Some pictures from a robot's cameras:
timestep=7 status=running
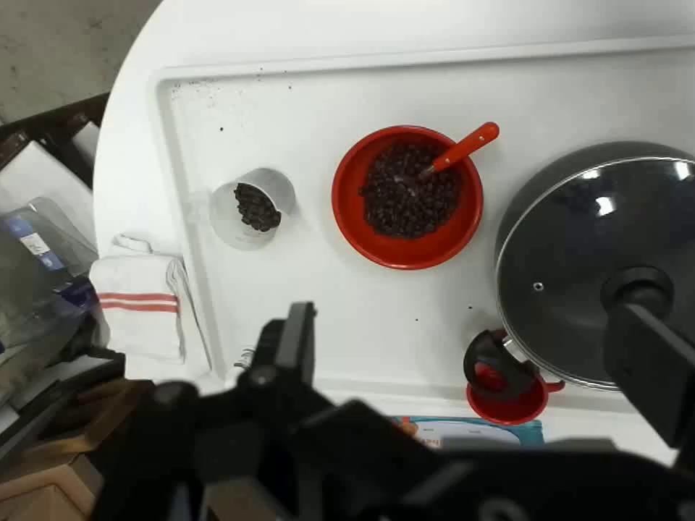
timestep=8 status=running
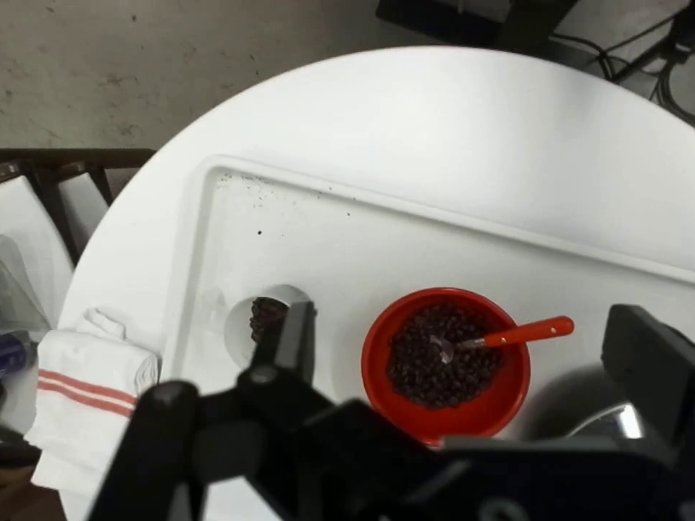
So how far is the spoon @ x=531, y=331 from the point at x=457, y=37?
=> about 96.6 centimeters
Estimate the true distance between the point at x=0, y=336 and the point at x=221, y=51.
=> about 87.2 centimeters
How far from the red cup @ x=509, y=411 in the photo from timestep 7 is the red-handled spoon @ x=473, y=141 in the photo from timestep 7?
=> about 35.3 centimeters
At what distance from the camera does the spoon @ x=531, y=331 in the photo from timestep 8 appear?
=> about 48.2 centimeters
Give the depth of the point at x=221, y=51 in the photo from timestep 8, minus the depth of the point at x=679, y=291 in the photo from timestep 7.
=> 88.7 centimeters
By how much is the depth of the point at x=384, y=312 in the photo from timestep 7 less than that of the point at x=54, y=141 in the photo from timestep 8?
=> 79.2 centimeters
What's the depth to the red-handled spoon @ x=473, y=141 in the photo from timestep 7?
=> about 50.2 centimeters
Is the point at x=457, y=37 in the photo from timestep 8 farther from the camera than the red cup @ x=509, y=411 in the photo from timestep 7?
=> yes
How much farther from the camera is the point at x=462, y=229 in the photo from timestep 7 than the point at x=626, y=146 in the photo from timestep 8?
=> 8.5 centimeters
